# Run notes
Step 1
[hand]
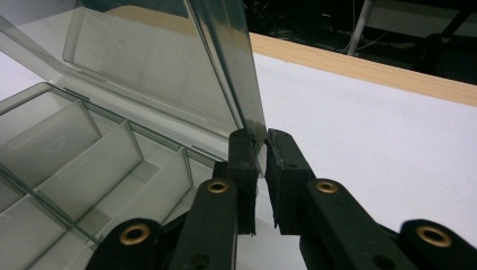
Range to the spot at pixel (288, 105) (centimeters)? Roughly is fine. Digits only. 24
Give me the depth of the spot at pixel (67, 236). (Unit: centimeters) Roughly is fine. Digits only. 15
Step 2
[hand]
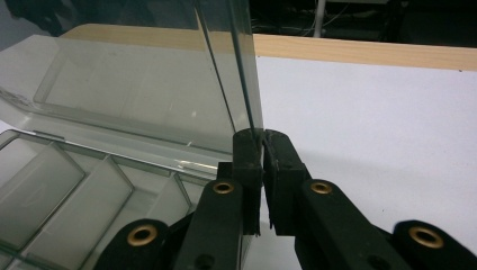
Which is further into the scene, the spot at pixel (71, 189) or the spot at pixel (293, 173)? spot at pixel (71, 189)
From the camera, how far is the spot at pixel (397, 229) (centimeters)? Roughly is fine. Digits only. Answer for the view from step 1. 15
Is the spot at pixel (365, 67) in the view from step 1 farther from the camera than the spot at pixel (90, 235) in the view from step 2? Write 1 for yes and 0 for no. 1
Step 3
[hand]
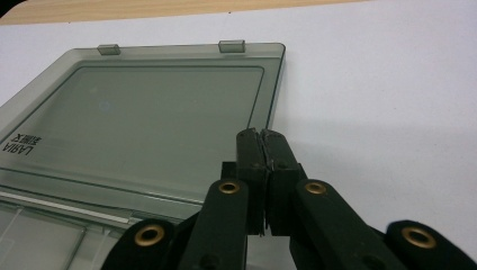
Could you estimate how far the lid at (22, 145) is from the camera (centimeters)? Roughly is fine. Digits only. 18
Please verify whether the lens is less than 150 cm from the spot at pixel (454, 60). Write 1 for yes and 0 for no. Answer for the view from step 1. 1
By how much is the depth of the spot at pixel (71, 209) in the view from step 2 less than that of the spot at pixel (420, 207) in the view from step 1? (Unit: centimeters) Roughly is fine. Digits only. 3
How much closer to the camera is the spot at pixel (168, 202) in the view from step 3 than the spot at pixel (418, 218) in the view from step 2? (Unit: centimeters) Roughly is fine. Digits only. 3
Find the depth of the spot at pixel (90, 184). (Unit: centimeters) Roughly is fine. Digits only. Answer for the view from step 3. 15
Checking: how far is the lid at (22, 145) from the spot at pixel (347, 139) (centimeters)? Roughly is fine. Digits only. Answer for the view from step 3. 23
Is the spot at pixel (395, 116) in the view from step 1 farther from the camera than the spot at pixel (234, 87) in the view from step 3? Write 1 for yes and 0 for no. 1
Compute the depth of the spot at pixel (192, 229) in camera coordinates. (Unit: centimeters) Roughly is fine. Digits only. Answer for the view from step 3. 6
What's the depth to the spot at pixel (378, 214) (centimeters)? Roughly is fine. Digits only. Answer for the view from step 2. 15
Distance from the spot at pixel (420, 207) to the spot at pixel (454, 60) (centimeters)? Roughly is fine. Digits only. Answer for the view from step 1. 73
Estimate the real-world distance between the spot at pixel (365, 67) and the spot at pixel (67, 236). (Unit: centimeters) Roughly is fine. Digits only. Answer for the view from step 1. 36
